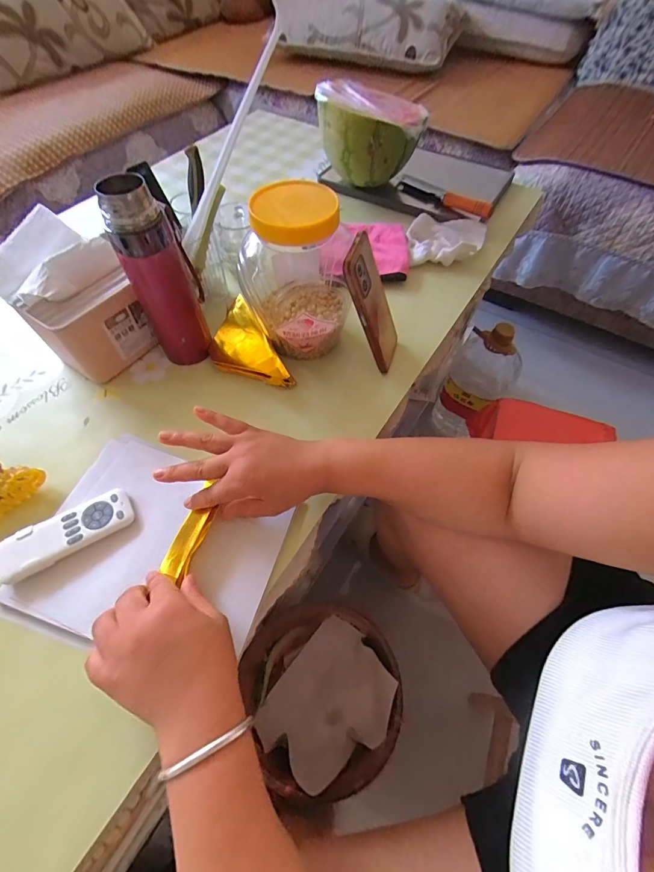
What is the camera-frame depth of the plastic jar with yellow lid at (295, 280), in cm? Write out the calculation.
Opposite edges: (299, 179), (289, 357)
True span across the line of sight ≈ 22.4 cm
Span in pixels = sqrt((299 - 289)^2 + (357 - 179)^2) = 178 px
Focal length ≈ 370 px
Distance = focal length * true span / span in pixels = 370 * 22.4 / 178 = 46.6 cm
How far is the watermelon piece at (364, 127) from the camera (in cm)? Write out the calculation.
Opposite edges: (317, 118), (428, 118)
True span across the line of sight ≈ 20.0 cm
Span in pixels = 428 - 317 = 111 px
Distance = focal length * true span / span in pixels = 370 * 20.0 / 111 = 66.7 cm
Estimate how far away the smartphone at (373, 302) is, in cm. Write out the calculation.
Opposite edges: (352, 242), (390, 367)
True span across the line of sight ≈ 16.1 cm
Span in pixels = sqrt((390 - 352)^2 + (367 - 242)^2) = 131 px
Distance = focal length * true span / span in pixels = 370 * 16.1 / 131 = 45.5 cm
